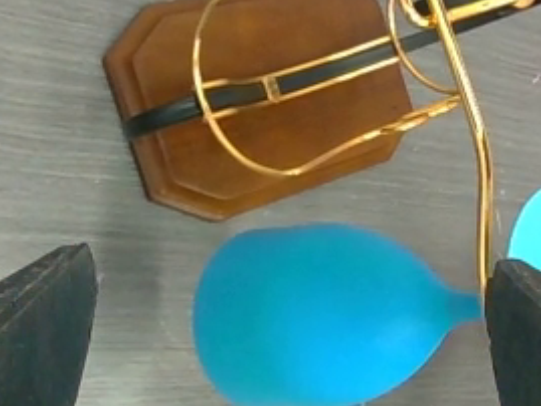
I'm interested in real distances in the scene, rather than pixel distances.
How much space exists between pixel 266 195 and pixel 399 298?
0.22 meters

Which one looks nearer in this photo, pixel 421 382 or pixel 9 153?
pixel 9 153

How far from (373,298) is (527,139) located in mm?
397

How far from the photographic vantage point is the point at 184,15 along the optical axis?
483 millimetres

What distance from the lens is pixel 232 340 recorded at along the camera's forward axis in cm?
33.0

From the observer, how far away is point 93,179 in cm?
45.7

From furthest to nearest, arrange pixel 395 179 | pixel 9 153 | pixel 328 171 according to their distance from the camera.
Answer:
pixel 395 179
pixel 328 171
pixel 9 153

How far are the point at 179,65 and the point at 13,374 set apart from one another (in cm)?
38.3

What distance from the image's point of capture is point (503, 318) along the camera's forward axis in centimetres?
13.5

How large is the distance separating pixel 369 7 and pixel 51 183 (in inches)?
10.03

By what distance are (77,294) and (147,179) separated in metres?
0.33

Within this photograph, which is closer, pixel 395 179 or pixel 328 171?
pixel 328 171

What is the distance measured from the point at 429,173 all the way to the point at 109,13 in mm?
260

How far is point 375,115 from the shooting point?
54.8cm

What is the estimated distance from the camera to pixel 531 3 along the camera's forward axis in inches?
10.19

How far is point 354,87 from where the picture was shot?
0.54 m

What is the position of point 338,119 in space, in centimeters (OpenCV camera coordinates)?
(4.6, -5.7, 53.2)

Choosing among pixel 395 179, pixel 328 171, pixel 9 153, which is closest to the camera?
pixel 9 153

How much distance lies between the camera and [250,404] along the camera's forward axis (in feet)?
1.18

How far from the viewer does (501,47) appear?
0.64 m

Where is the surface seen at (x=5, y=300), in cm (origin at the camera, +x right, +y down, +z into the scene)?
(-3.8, 1.4, 11.4)

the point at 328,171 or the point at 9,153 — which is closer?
the point at 9,153

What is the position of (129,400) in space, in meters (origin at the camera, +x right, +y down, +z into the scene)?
(-0.079, 0.112, 0.452)
